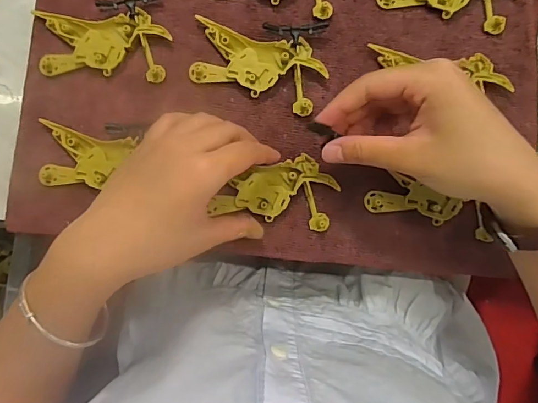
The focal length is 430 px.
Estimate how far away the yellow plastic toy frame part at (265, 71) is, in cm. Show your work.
Opposite edges: (206, 36), (329, 77)
Physical span ≈ 9.9 cm
Apparent span = √((329 - 206)² + (77 - 36)²) = 130 px
Distance = focal length × physical span / apparent span = 430 × 9.9 / 130 = 32.7 cm
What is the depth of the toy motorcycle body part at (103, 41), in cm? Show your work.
Opposite edges: (46, 27), (171, 35)
Physical span ≈ 9.6 cm
Apparent span = √((171 - 46)² + (35 - 27)²) = 125 px
Distance = focal length × physical span / apparent span = 430 × 9.6 / 125 = 33.0 cm
